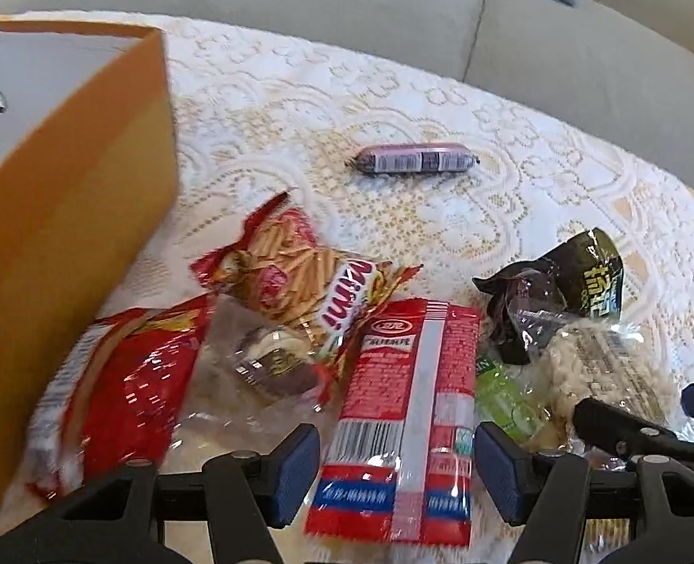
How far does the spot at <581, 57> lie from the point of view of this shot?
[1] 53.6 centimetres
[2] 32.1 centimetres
1
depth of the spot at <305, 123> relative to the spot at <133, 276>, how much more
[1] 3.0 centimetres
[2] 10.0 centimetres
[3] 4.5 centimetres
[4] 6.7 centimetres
2
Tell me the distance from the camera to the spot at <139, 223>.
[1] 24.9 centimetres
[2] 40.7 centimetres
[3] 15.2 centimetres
1
